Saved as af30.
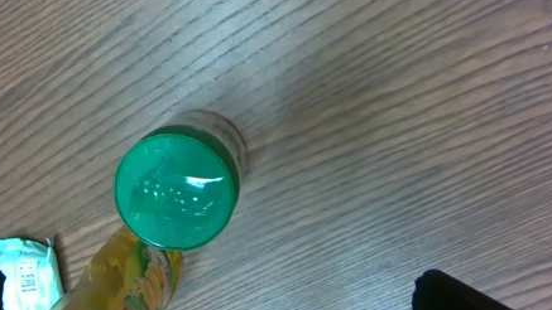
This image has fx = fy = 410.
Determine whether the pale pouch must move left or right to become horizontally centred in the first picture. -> right
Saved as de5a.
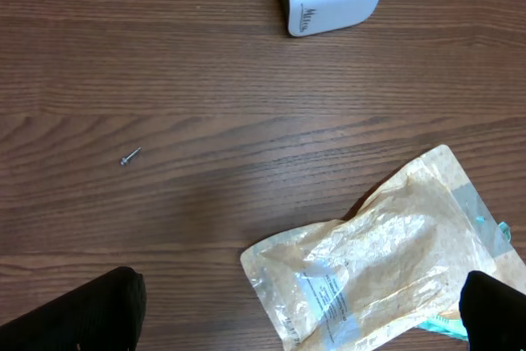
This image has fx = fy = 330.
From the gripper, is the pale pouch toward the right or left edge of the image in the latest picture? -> right
